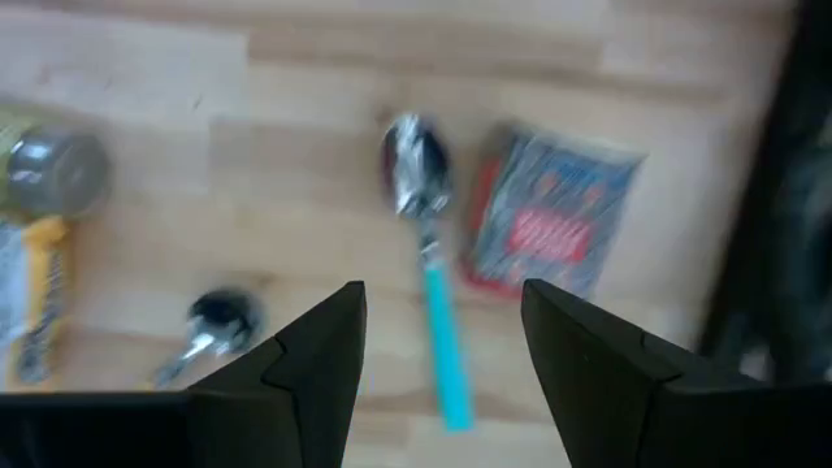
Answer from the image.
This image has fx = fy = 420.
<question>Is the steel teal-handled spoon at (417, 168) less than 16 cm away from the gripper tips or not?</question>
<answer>Yes</answer>
